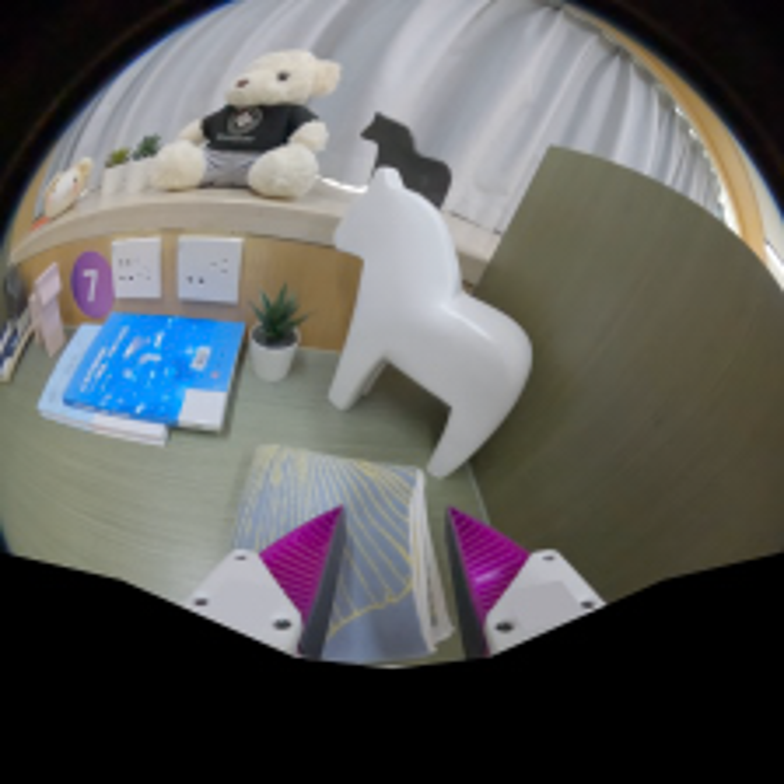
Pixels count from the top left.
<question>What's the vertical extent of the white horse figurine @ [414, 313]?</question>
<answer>25.0 cm</answer>
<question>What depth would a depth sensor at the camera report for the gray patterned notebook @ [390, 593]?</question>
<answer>21.5 cm</answer>
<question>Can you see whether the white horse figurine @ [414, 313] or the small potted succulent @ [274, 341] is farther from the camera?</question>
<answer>The small potted succulent</answer>
